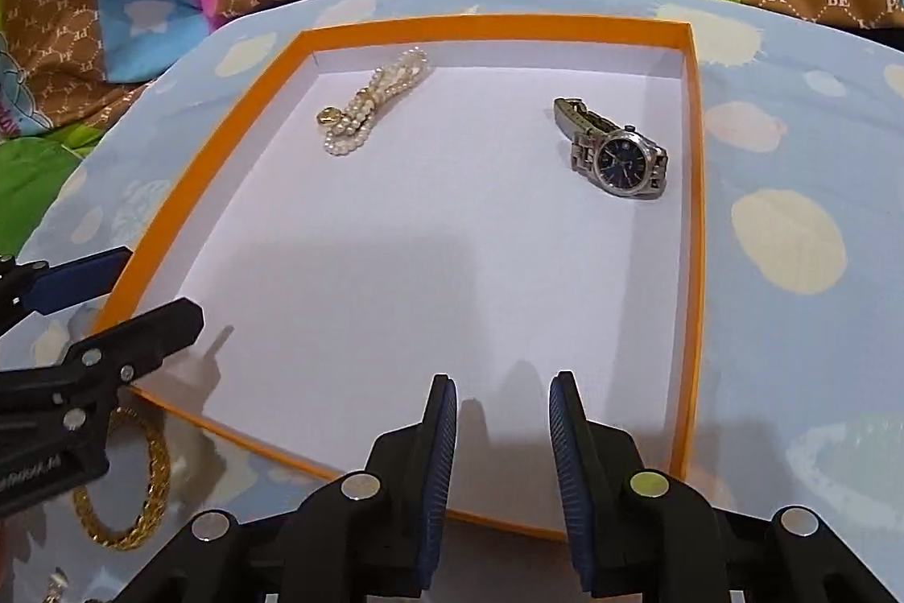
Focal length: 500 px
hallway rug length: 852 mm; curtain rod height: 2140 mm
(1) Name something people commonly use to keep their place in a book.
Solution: A bookmark
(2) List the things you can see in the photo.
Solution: There is a wristwatch, a beaded pearl-like piece of jewellery, a gold-coloured chain, a shallow box, black grippers and a patterned cloth.
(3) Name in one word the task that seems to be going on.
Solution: Sorting
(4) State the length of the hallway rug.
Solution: The hallway rug is 852 mm long.
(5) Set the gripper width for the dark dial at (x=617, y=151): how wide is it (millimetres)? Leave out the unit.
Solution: 18
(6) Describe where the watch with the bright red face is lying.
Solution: The watch's face is dark blue rather than red, and it lies inside the box near the far right corner.
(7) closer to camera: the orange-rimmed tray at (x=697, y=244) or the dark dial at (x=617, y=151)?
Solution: orange-rimmed tray
